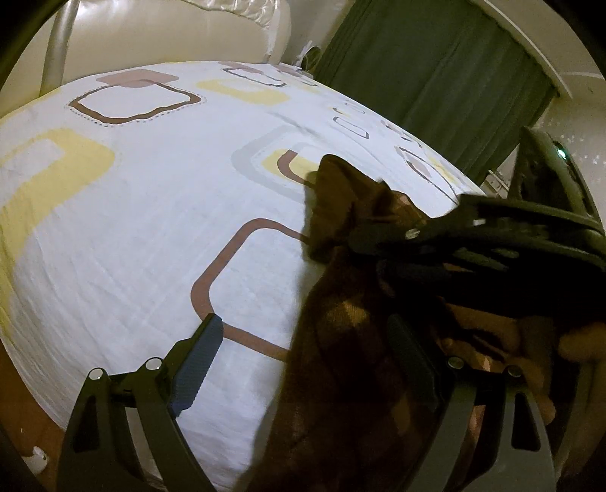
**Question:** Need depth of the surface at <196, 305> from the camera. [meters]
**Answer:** roughly 0.109 m

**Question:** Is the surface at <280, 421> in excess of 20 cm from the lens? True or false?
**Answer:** false

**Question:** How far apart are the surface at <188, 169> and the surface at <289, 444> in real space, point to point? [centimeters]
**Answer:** roughly 21.0 cm

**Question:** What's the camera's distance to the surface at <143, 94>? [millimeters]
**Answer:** roughly 254 mm

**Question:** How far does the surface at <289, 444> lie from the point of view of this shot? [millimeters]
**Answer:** roughly 74 mm

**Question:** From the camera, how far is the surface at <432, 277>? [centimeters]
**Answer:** roughly 12.4 cm

